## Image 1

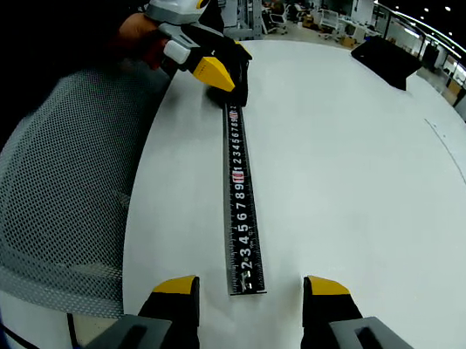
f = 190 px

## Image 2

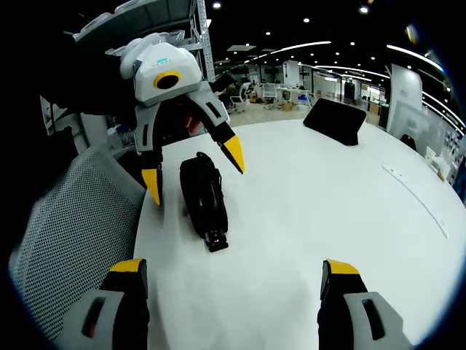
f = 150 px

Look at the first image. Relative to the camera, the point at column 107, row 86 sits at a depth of 224 mm.
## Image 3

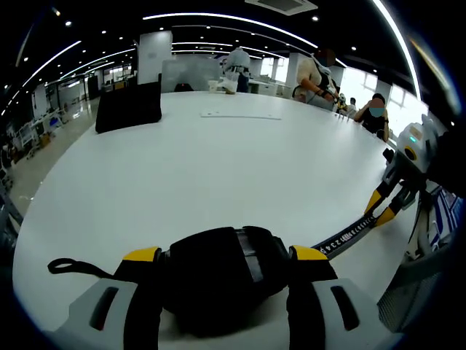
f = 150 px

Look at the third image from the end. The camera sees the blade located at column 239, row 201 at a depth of 159 mm.
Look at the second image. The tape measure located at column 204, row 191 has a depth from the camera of 172 mm.
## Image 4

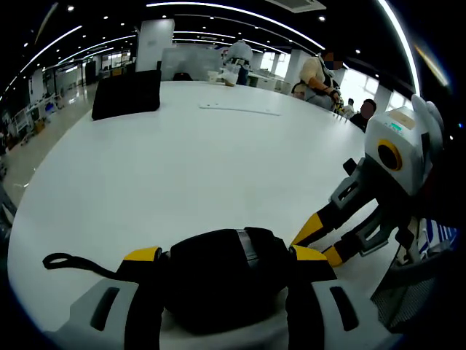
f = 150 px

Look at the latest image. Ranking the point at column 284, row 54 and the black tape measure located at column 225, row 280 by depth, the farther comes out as the point at column 284, row 54.
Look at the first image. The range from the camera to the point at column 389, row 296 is 95 mm.
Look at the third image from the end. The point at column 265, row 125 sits 557 mm from the camera.
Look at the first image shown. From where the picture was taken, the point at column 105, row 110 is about 213 mm away.
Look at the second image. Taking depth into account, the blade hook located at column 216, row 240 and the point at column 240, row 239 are 31 mm apart.
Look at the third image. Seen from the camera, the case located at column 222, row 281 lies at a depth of 54 mm.
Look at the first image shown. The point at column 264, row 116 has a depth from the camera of 237 mm.
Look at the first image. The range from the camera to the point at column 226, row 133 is 217 mm.
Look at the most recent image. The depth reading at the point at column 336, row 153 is 399 mm.
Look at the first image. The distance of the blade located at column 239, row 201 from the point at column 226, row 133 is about 95 mm.
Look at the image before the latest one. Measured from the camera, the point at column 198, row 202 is 194 mm away.
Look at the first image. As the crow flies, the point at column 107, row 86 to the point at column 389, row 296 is 450 mm.
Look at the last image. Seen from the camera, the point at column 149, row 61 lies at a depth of 2841 mm.
